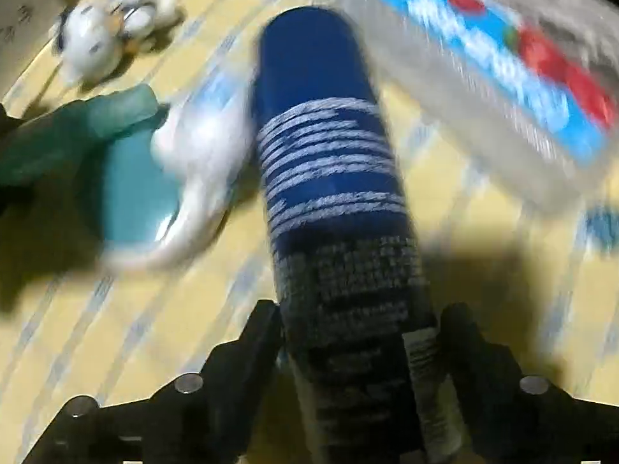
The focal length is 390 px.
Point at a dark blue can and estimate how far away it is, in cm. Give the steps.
Position in the image: (338, 196)
Endpoints: (273, 266), (414, 231)
Size in the image = sqrt((414 - 273)^2 + (266 - 231)^2) = 145 px
True size: about 4.2 cm
Depth = focal length * true size / size in the image = 390 * 4.2 / 145 = 11.3 cm
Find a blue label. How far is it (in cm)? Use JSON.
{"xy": [484, 68], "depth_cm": 13.4}
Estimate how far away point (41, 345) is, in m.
0.136
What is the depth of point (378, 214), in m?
0.108
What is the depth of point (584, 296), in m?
0.144
